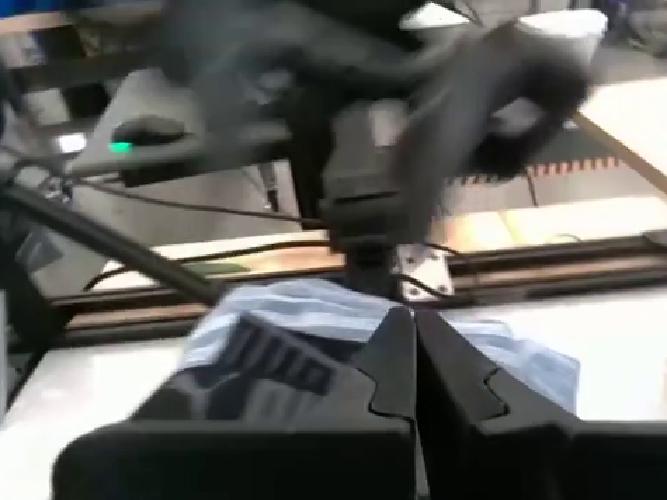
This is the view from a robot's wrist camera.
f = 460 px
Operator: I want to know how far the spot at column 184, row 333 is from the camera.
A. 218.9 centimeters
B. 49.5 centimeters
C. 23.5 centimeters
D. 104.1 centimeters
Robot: B.
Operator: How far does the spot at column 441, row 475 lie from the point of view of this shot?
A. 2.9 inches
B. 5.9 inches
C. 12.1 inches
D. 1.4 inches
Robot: A.
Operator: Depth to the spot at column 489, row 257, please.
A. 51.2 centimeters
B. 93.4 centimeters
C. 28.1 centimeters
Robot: A.
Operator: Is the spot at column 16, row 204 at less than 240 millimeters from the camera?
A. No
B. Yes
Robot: A.
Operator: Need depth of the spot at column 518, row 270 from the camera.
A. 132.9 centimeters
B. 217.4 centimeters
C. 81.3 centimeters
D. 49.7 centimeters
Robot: D.
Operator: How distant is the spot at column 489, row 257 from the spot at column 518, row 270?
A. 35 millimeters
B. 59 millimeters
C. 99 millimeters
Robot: A.
